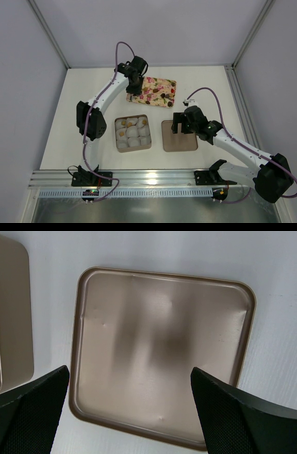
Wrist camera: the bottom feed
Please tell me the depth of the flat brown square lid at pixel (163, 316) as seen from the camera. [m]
0.219 m

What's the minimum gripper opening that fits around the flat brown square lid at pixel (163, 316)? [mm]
193 mm

